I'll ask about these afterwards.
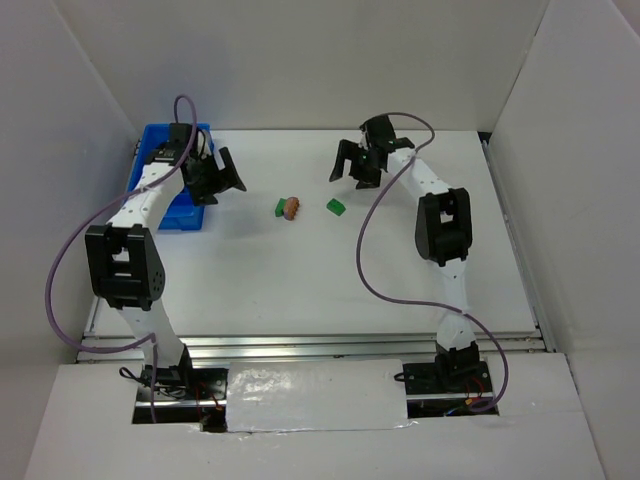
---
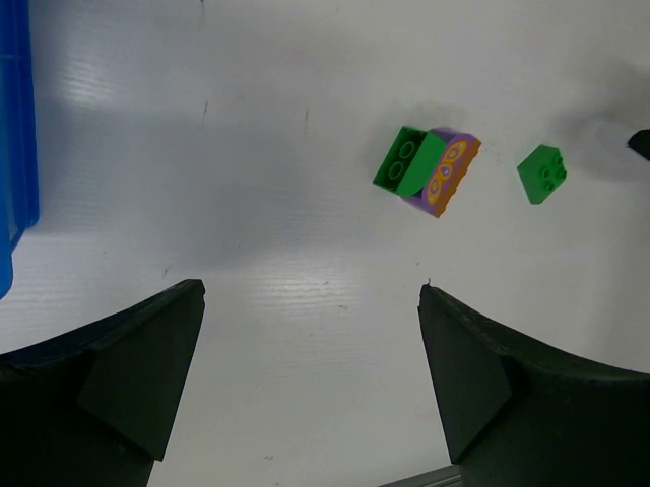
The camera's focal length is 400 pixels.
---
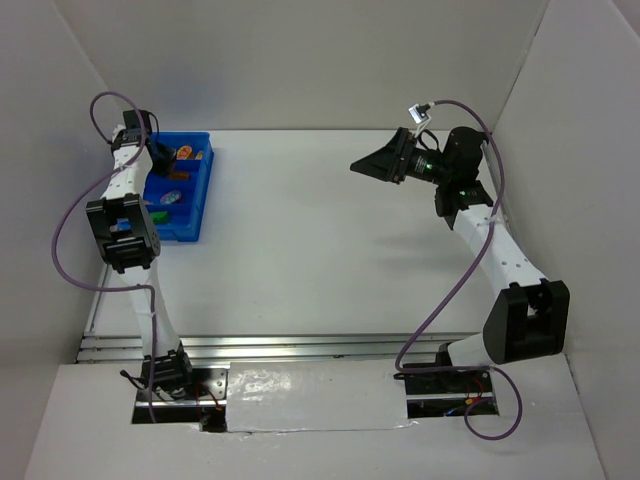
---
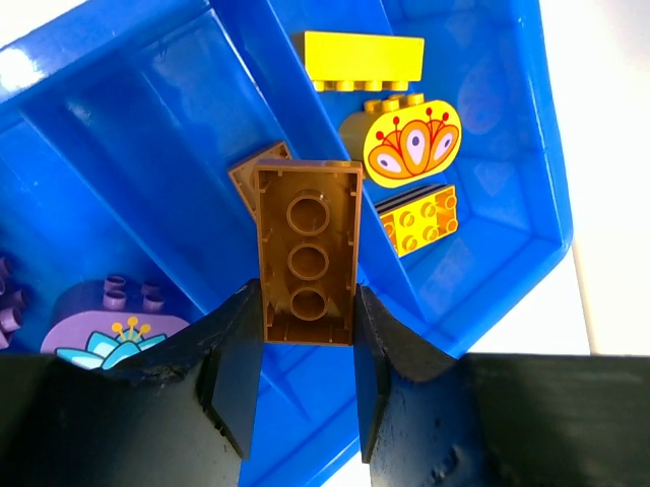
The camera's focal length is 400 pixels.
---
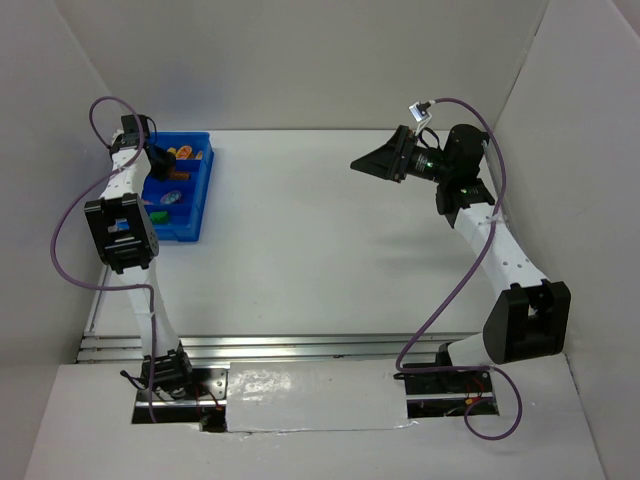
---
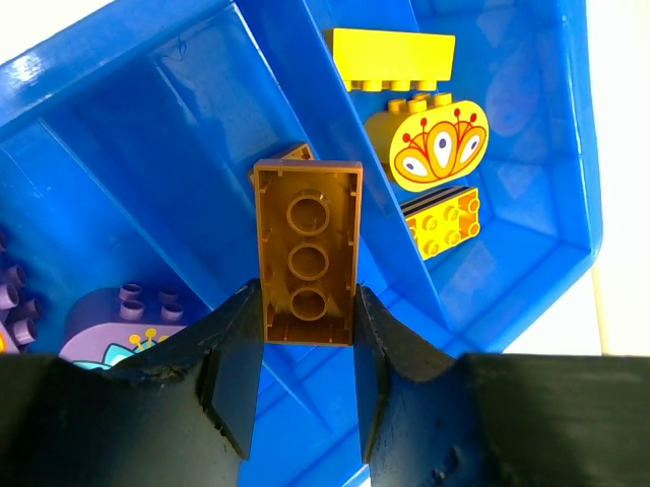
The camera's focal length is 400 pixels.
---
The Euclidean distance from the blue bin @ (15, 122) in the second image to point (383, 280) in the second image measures 26.3 cm.
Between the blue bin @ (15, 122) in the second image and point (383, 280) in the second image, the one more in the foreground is the blue bin @ (15, 122) in the second image.
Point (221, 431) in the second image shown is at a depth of 32.9 cm.
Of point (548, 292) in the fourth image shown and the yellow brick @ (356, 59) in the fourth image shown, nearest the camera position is the yellow brick @ (356, 59) in the fourth image shown.
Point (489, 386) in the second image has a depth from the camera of 8.6 cm.
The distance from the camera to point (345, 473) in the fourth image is 32.4 cm.
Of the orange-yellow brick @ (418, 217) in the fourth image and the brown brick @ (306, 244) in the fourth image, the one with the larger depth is the orange-yellow brick.
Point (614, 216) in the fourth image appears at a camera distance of 32.6 cm.
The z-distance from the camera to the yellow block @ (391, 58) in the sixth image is 16.8 cm.
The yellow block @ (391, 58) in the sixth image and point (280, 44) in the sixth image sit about 4.7 cm from each other.
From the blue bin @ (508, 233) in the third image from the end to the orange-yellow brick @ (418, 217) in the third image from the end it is 5.4 cm.
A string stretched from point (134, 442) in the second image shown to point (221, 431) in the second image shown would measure 25.7 cm.
